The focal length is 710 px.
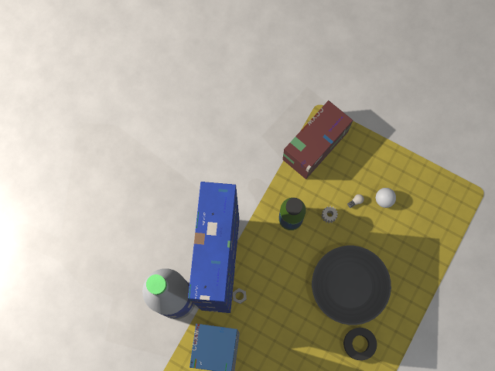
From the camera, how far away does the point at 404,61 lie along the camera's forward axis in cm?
149.6

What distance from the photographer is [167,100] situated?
58.24 inches

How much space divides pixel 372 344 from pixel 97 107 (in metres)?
0.728

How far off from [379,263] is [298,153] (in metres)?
0.264

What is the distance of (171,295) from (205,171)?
354 mm

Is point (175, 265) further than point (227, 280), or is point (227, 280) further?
point (175, 265)

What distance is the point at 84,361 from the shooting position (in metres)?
1.357

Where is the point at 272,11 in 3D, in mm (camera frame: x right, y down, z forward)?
(54, -372, 1524)

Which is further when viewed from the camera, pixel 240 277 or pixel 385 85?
pixel 385 85

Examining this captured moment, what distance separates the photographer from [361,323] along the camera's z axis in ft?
4.415

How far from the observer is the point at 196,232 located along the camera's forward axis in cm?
110.9

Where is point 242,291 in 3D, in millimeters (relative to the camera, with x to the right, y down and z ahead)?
(-10, 204, 1371)

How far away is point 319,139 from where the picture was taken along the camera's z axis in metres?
1.374

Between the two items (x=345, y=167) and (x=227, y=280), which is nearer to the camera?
(x=227, y=280)

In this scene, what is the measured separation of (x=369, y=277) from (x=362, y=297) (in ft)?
0.141

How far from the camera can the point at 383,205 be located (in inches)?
54.89

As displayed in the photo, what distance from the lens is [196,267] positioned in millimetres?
1096
